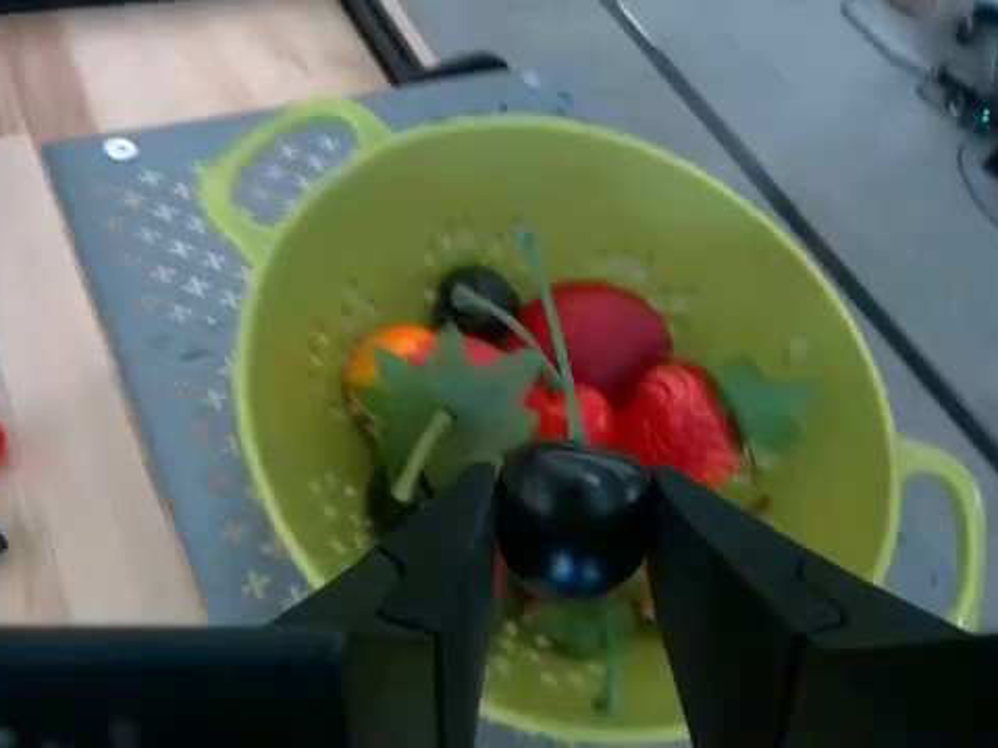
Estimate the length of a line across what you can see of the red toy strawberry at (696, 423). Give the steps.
Physical span ≈ 2.8 cm
Edge pixels: (628, 401), (736, 437)
Span in pixels = sqrt((736 - 628)^2 + (437 - 401)^2) = 114 px
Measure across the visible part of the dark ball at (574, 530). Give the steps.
Physical span ≈ 2.1 cm
Edge pixels: (574, 445), (574, 597)
Span in pixels = 597 - 445 = 152 px
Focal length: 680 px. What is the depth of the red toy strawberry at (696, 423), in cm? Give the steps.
Depth = focal length * physical span / span in pixels = 680 * 2.8 / 114 = 16.7 cm
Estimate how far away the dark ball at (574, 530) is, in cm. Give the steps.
Depth = focal length * physical span / span in pixels = 680 * 2.1 / 152 = 9.4 cm
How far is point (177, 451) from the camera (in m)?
0.19
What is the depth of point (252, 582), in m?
0.18
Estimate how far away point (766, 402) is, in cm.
17.2
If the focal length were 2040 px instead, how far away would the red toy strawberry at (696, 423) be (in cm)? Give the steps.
Depth = focal length * physical span / span in pixels = 2040 * 2.8 / 114 = 50.1 cm
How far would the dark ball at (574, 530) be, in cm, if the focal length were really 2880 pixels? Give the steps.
Depth = focal length * physical span / span in pixels = 2880 * 2.1 / 152 = 39.8 cm
